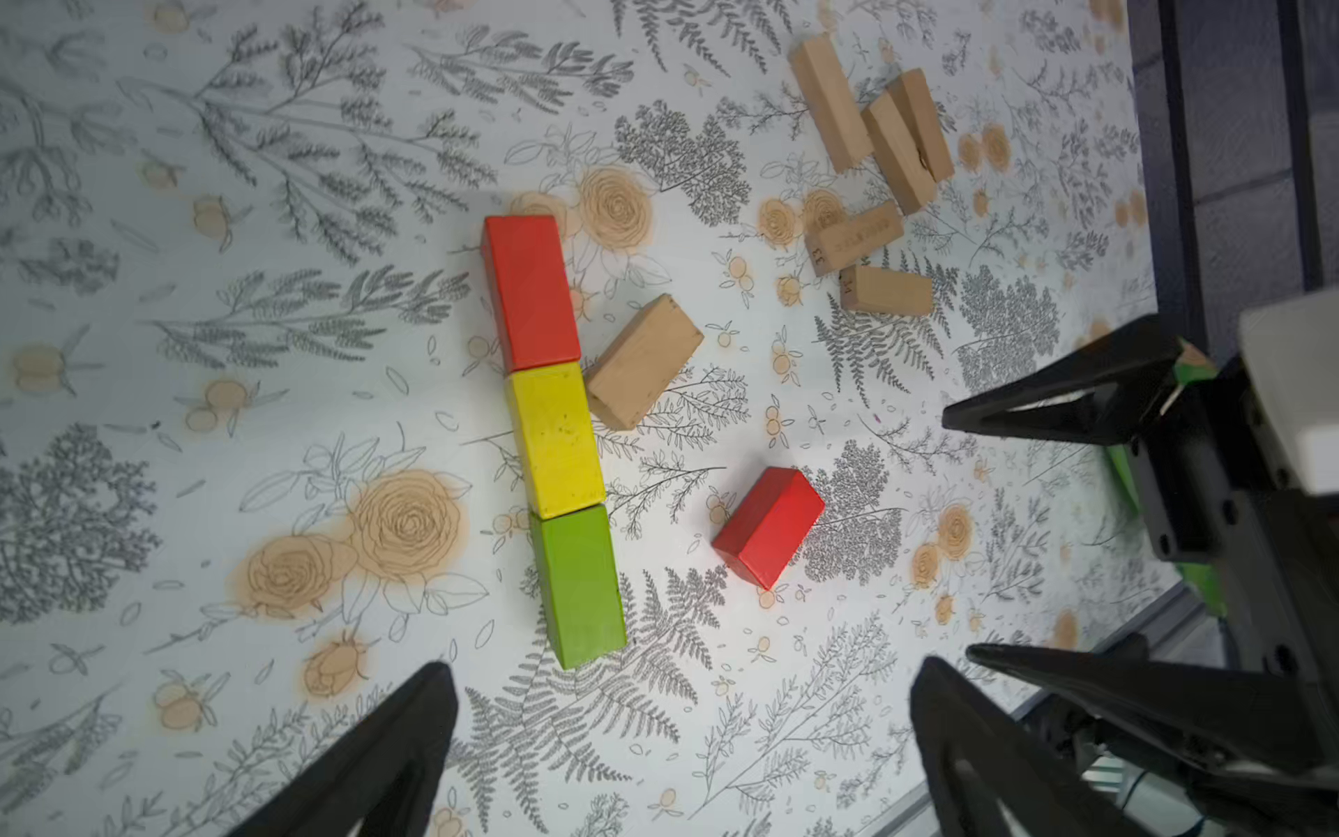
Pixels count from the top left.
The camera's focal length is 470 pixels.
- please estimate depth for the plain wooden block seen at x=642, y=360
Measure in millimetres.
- 219 millimetres
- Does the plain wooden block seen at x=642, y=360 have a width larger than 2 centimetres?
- yes
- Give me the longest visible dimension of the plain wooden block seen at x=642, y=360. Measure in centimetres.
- 6.3 centimetres
